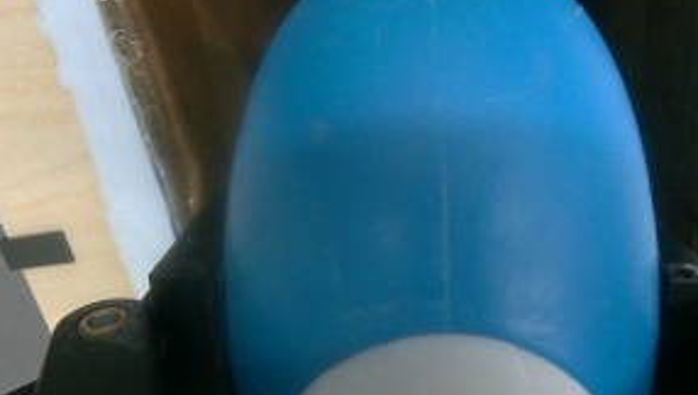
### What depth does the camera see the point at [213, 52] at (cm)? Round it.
Around 12 centimeters.

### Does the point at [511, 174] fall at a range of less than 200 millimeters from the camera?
Yep.

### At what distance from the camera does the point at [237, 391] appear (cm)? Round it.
Roughly 8 centimeters.

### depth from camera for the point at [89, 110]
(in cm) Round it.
The point at [89, 110] sits about 27 centimeters away.

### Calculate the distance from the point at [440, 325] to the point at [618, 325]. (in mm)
~25 millimeters

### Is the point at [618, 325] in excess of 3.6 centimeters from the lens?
Yep.

